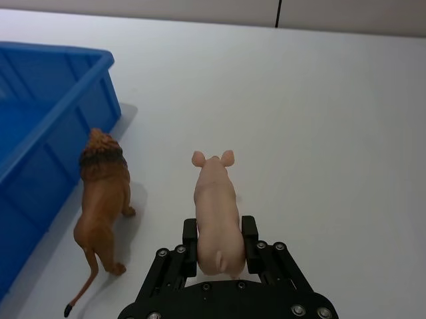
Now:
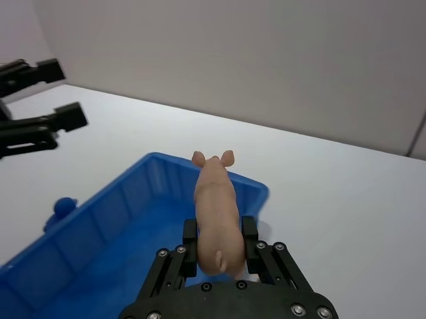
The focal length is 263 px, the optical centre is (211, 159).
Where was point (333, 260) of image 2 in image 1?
[198, 121]
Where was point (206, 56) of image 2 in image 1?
out of view
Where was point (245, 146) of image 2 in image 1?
[112, 39]
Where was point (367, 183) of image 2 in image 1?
[235, 53]
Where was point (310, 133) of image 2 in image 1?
[183, 18]
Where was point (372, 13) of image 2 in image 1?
out of view
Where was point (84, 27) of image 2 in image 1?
out of view
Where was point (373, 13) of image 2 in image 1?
out of view
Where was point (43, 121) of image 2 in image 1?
moved
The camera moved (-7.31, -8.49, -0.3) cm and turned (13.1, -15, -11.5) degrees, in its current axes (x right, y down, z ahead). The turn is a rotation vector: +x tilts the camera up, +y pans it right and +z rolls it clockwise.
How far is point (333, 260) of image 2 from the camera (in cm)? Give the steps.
In image 1: (198, 121)
Lens distortion: small
With the camera's turn undone = (198, 121) rotated by (-13.1, 15, 11.5) degrees = (269, 186)
Parallax in y = 186 - 260 = -74 px
Pixels from centre = 186 - 159 = 27 px
Depth = (focal length · move down - pixels from centre · move ahead) / parallax = (263 · (-8.49) - 27 · (-0.3)) / (-74) = (-2232.87 - (-8.1)) / (-74) = -2224.77 / (-74) = 30.1 cm
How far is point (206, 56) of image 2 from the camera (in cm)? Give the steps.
In image 1: out of view, so can't triangulate
Estimated depth ≈ 52.0 cm
